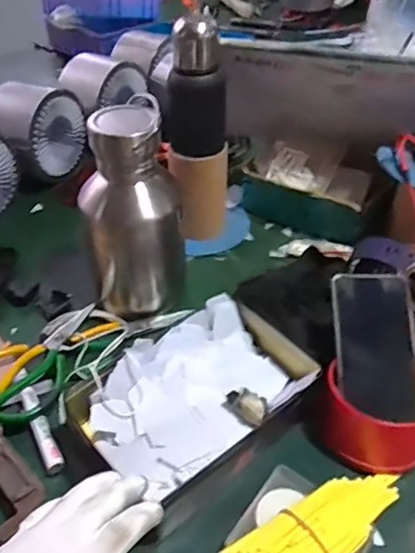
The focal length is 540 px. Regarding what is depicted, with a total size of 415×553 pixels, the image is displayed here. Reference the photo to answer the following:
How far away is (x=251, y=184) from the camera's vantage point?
0.832 metres

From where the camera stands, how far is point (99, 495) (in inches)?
15.16

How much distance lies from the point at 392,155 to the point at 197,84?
0.880ft

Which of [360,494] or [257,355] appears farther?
[257,355]

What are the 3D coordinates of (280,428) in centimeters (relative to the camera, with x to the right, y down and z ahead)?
(7.2, 14.9, 55.0)

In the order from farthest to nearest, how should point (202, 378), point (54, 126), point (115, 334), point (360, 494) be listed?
point (54, 126), point (115, 334), point (202, 378), point (360, 494)

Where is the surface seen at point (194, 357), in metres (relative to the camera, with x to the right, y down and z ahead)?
(-0.014, 0.084, 0.571)

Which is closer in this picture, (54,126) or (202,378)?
(202,378)

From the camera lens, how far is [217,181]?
0.750 metres

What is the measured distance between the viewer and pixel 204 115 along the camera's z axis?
0.733m

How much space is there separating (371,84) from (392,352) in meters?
0.344

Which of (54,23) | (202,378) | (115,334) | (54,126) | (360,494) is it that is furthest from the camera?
(54,23)

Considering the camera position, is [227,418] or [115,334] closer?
[227,418]

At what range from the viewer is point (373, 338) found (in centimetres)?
55.8

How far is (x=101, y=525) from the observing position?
36.5 centimetres

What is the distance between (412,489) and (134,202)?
1.295ft

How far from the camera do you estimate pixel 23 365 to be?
60.3 cm

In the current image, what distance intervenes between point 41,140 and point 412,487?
72.4cm

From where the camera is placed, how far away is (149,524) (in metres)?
0.381

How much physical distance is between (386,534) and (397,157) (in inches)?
17.29

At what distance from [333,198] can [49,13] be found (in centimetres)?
100.7

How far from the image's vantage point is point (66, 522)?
0.365m

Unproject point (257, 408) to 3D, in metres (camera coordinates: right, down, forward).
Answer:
(0.047, 0.124, 0.527)
